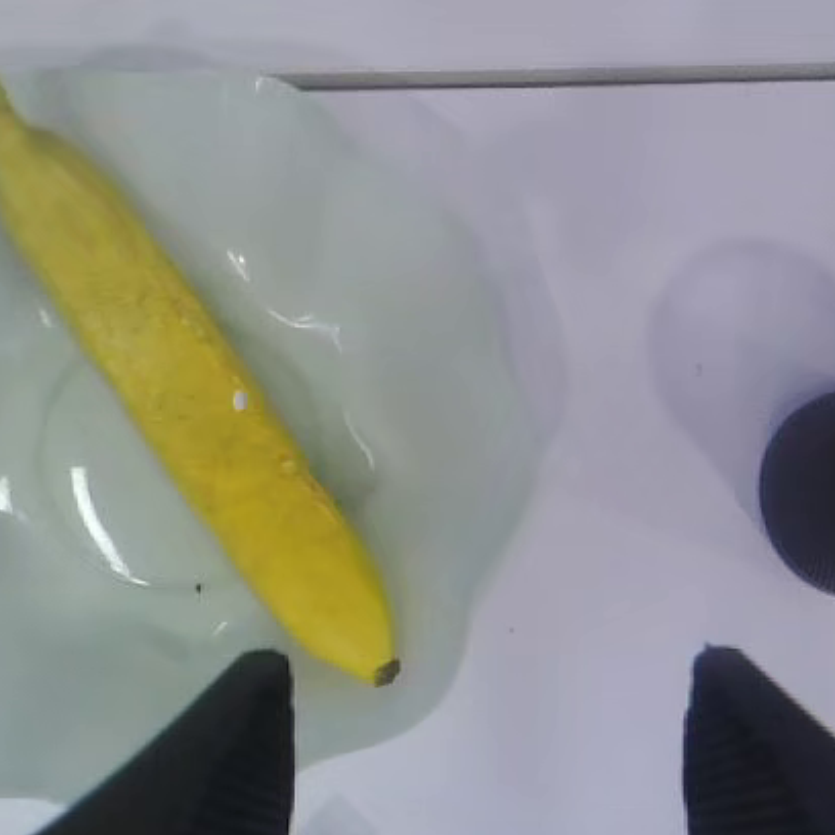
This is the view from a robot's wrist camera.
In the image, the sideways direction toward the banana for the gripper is left.
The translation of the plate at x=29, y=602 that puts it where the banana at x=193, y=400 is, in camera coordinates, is 5.8 centimetres to the right, 6.5 centimetres up and 1.8 centimetres back.
